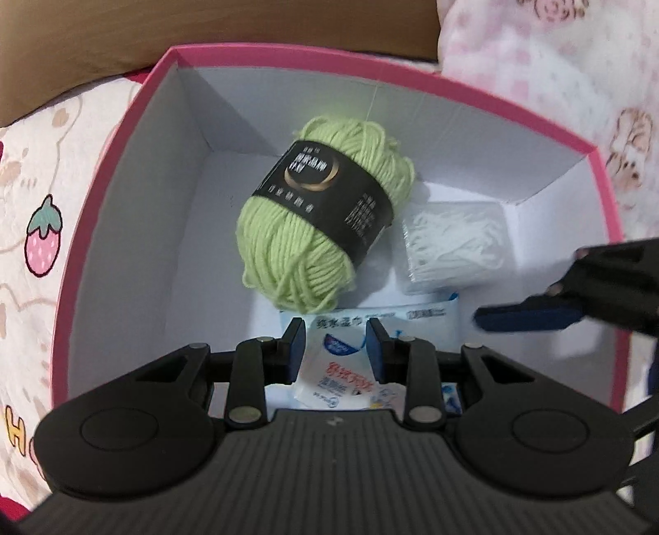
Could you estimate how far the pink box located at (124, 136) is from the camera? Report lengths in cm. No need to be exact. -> Depth: 11 centimetres.
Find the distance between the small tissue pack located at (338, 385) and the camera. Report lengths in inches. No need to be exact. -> The small tissue pack located at (338, 385) sits about 7 inches away.
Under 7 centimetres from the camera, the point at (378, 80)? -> No.
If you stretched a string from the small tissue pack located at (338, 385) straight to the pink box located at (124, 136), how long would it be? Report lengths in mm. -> ~178 millimetres
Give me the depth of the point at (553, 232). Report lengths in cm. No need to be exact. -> 20 centimetres or so.
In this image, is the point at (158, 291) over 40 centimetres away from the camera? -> No.
